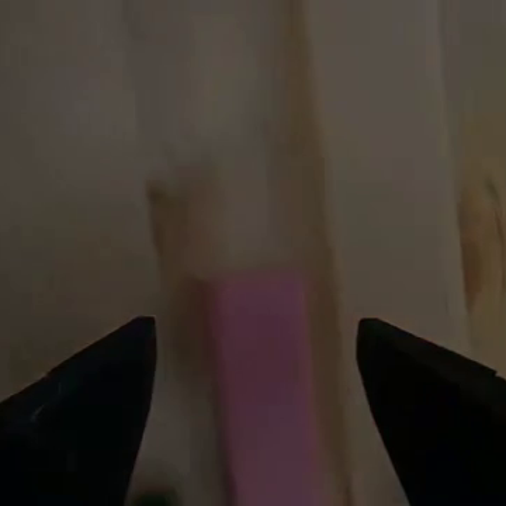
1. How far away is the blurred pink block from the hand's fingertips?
around 2.0 cm
